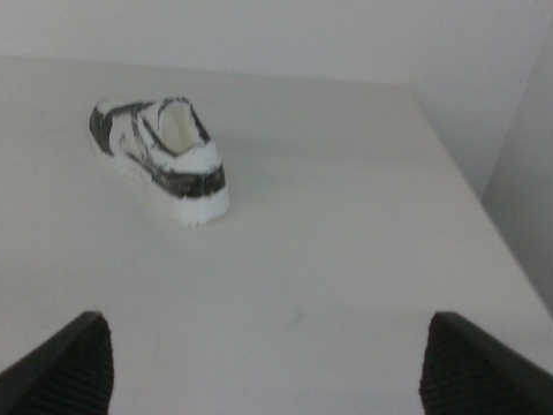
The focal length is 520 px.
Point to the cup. Cup not visible.
From where this photo was taken, how far away is the point at column 298, row 294? A rough figure will do. Write numbers in words. Thirty-three centimetres.
Where in the image can you see the shoe? column 164, row 156
